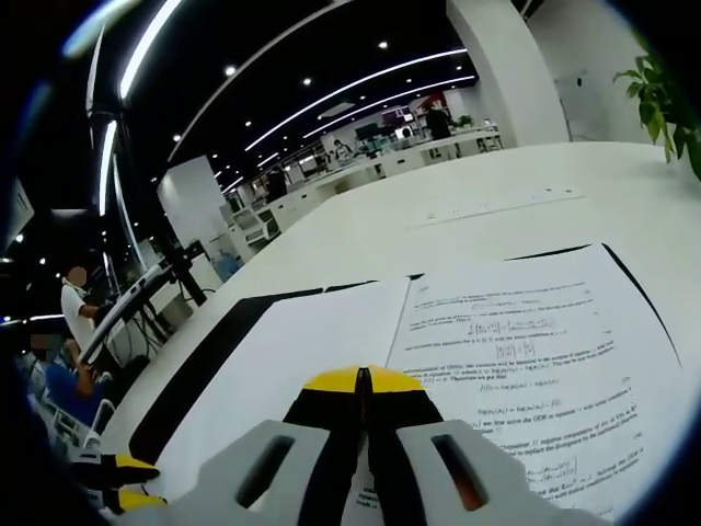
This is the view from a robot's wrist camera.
The picture puts the spot at pixel (538, 171) at a depth of 13.5 in.
The spot at pixel (473, 232) is at a depth of 9.6 in.
Measured in 3D, the distance from the spot at pixel (226, 332) to the spot at pixel (461, 124) is 214.1 in.
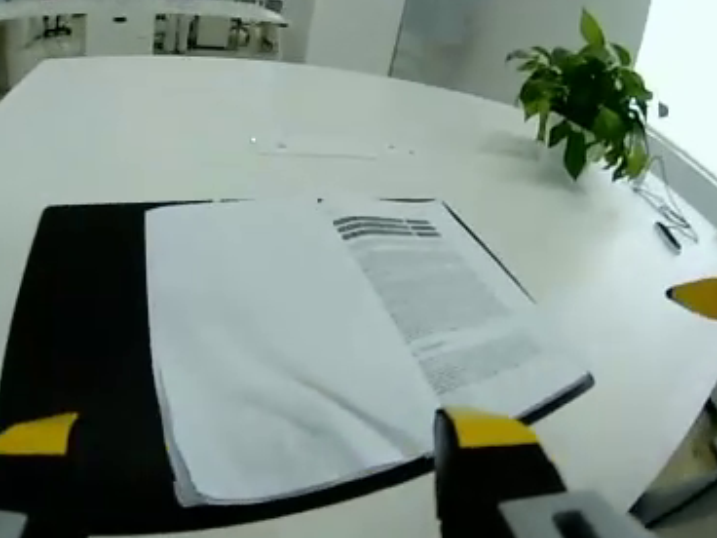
The picture puts the spot at pixel (304, 262) at a depth of 14.4 in.
The spot at pixel (174, 106) is at a depth of 23.6 in.
Measured in 3D, the distance from the spot at pixel (371, 10) to the spot at pixel (304, 262) is 112.7 in.
